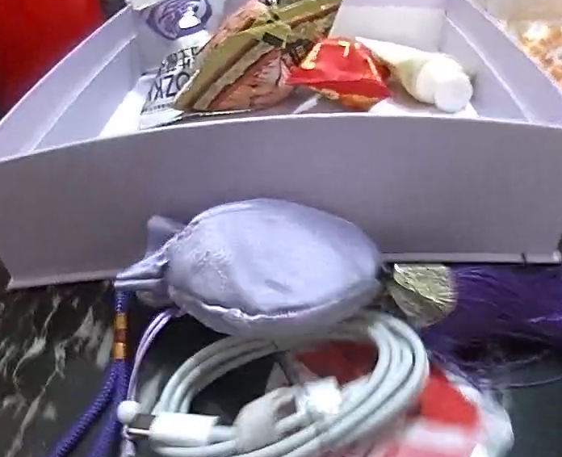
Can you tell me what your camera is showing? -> It shows a satin pouch and a coiled cable on a dark surface, in front of an open pale box holding packets and a white-capped tube.
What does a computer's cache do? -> It keeps frequently used data close at hand so it can be reached faster.
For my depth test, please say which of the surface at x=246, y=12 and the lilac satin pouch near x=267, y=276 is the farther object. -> My answer is the surface at x=246, y=12.
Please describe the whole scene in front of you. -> An open, pale lilac box holding several packets and a tube sits on a dark, marbled surface. In front of it are a shiny lilac pouch, a coiled cable with a metal-tipped connector, a purple cord and a purple tassel. Something red and white lies partly hidden beneath the cable.
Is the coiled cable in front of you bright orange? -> No, it's a pale whitish colour.
